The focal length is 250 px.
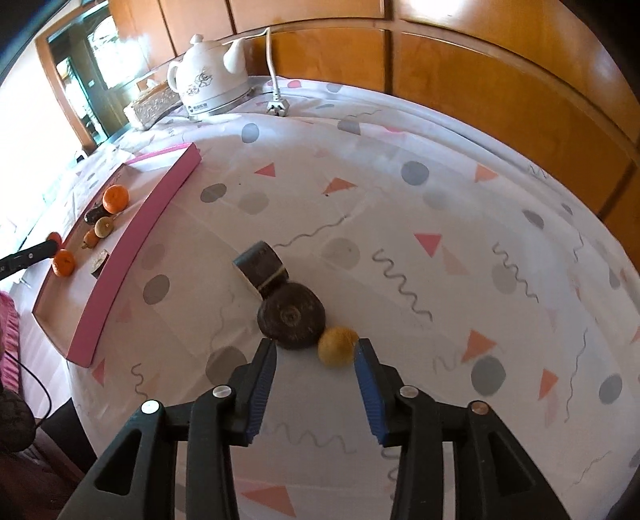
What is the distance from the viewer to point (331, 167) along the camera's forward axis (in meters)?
0.246

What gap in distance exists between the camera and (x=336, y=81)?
1.086ft

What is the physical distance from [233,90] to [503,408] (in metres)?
0.607

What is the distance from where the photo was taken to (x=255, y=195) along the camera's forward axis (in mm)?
234

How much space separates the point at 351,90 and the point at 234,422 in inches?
17.04

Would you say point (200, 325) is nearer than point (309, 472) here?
No

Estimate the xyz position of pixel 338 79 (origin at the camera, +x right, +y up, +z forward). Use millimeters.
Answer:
(42, 350, 325)

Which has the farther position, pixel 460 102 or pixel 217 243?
pixel 460 102

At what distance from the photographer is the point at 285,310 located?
0.152m

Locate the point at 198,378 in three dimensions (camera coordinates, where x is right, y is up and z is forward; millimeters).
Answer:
(-83, -70, 151)

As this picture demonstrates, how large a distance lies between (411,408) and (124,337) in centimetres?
22.7

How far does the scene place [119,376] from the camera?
15.1cm

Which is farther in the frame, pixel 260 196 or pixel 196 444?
pixel 260 196

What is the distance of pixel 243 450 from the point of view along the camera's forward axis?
12.6 cm

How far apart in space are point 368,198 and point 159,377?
0.783 feet

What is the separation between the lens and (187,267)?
0.199 metres

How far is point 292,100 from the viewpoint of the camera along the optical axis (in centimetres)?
36.2

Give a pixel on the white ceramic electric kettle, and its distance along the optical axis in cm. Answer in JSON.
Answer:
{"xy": [210, 82], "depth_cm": 32.2}
